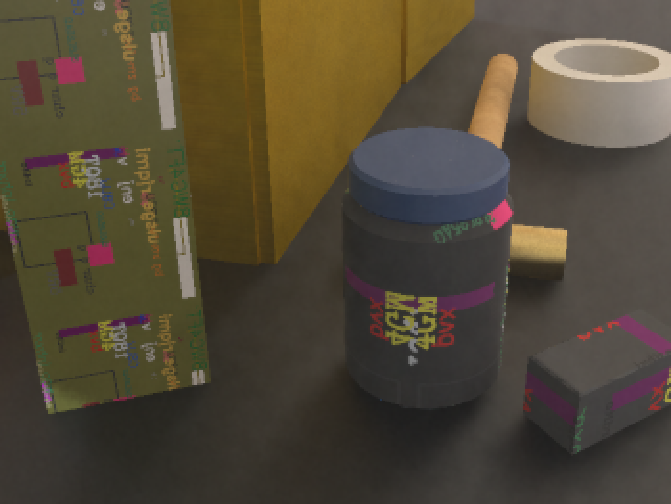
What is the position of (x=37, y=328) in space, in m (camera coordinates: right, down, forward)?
(-0.117, 0.030, 0.335)

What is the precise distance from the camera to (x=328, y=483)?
1.045ft

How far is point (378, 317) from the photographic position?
1.083 feet

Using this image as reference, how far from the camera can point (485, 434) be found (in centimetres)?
33.9

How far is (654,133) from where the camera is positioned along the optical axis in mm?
585

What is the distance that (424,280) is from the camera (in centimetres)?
31.4

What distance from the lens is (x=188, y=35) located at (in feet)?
1.31

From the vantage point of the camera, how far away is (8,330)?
409 mm

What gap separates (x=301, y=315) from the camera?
414 mm

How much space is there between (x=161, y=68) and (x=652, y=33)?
0.68m

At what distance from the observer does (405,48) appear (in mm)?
689

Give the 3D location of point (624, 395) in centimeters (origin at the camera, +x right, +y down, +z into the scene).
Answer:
(11.2, 5.6, 32.8)

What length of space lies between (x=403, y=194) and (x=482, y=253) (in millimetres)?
39

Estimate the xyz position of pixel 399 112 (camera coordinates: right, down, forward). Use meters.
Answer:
(0.051, -0.110, 0.653)
